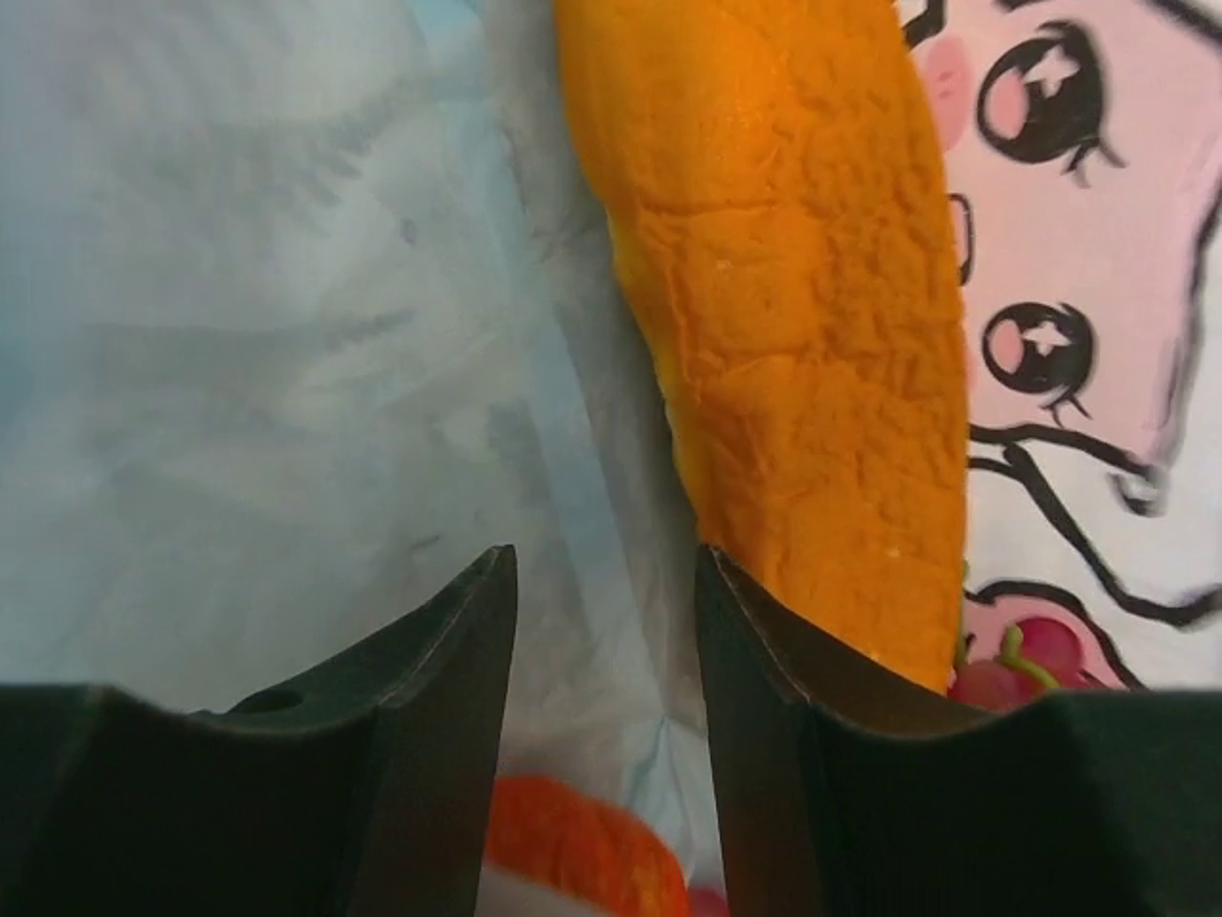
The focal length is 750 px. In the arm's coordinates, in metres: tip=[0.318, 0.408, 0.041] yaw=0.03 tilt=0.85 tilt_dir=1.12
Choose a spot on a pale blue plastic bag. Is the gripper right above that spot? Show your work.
Pale blue plastic bag: at (325, 354)
Going straight down, the gripper lands at: (566, 542)
Offset right in the image ≈ -0.048 m
Offset up in the image ≈ 0.040 m
Image right, in the arm's axes = (cos(yaw), sin(yaw)) = (cos(0.03), sin(0.03)) = (1.000, 0.030)
Image up, in the arm's axes = (-sin(yaw), cos(yaw)) = (-0.030, 1.000)
Move = offset right × image right + offset up × image up = -0.048 × (1.000, 0.030) + 0.040 × (-0.030, 1.000) = (-0.049, 0.039) m
Goal = tip + move = (0.318, 0.408) + (-0.049, 0.039) = (0.269, 0.447) m
Length of the move = √((-0.049)² + 0.039²) = 0.063 m
Lined up (within 0.02 m)? 0.063 ≥ 0.02, so no
